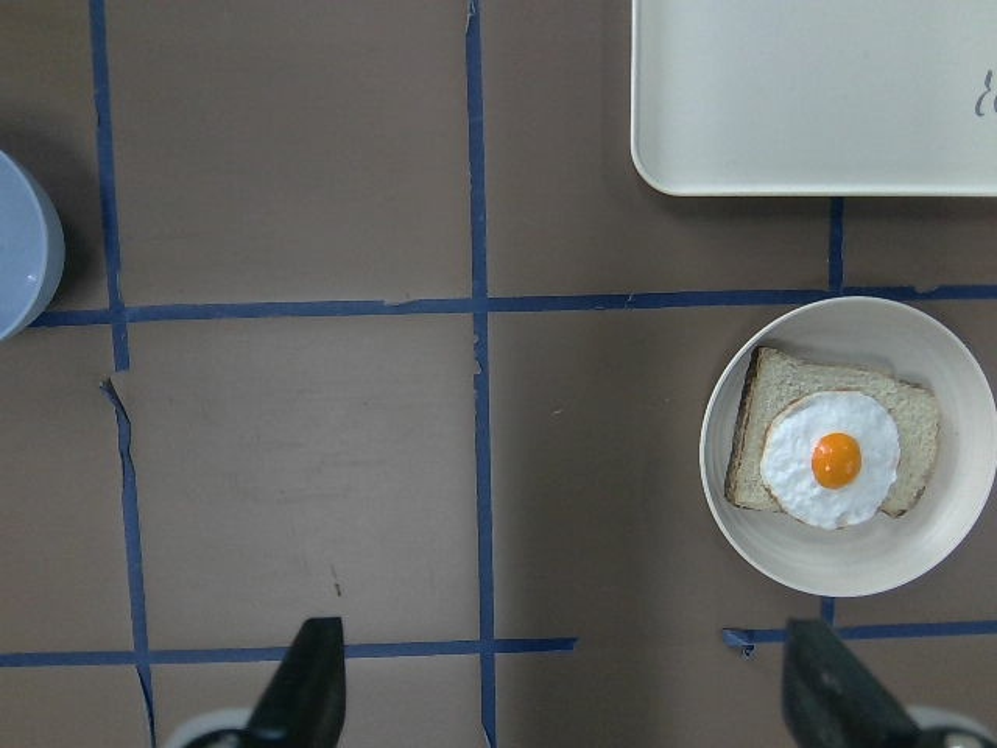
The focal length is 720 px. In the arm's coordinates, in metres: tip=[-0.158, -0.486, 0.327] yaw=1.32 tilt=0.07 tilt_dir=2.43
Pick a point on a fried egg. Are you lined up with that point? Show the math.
Fried egg: at (832, 444)
Going straight down, the gripper lands at: (510, 436)
Offset right in the image ≈ 0.206 m
Offset up in the image ≈ -0.006 m
Image right, in the arm's axes = (cos(yaw), sin(yaw)) = (cos(1.32), sin(1.32)) = (0.248, 0.969)
Image up, in the arm's axes = (-sin(yaw), cos(yaw)) = (-0.969, 0.248)
Move = offset right × image right + offset up × image up = 0.206 × (0.248, 0.969) + (-0.006) × (-0.969, 0.248) = (0.057, 0.198) m
Goal = tip + move = (-0.158, -0.486) + (0.057, 0.198) = (-0.101, -0.288) m
Distance to move = √(0.057² + 0.198²) = 0.206 m
Lined up (within 0.02 m)? 0.206 ≥ 0.02, so no
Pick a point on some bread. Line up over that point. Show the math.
Bread: at (776, 381)
Going straight down, the gripper lands at: (510, 436)
Offset right in the image ≈ 0.172 m
Offset up in the image ≈ 0.036 m
Image right, in the arm's axes = (cos(yaw), sin(yaw)) = (cos(1.32), sin(1.32)) = (0.248, 0.969)
Image up, in the arm's axes = (-sin(yaw), cos(yaw)) = (-0.969, 0.248)
Move = offset right × image right + offset up × image up = 0.172 × (0.248, 0.969) + 0.036 × (-0.969, 0.248) = (0.008, 0.176) m
Goal = tip + move = (-0.158, -0.486) + (0.008, 0.176) = (-0.150, -0.310) m
Distance to move = √(0.008² + 0.176²) = 0.176 m
Lined up to begin with (within 0.02 m)? 0.176 ≥ 0.02, so no
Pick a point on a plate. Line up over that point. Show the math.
Plate: at (874, 557)
Going straight down, the gripper lands at: (510, 436)
Offset right in the image ≈ 0.245 m
Offset up in the image ≈ -0.087 m
Image right, in the arm's axes = (cos(yaw), sin(yaw)) = (cos(1.32), sin(1.32)) = (0.248, 0.969)
Image up, in the arm's axes = (-sin(yaw), cos(yaw)) = (-0.969, 0.248)
Move = offset right × image right + offset up × image up = 0.245 × (0.248, 0.969) + (-0.087) × (-0.969, 0.248) = (0.145, 0.216) m
Goal = tip + move = (-0.158, -0.486) + (0.145, 0.216) = (-0.013, -0.270) m
Distance to move = √(0.145² + 0.216²) = 0.260 m
Lined up to begin with (within 0.02 m)? 0.260 ≥ 0.02, so no
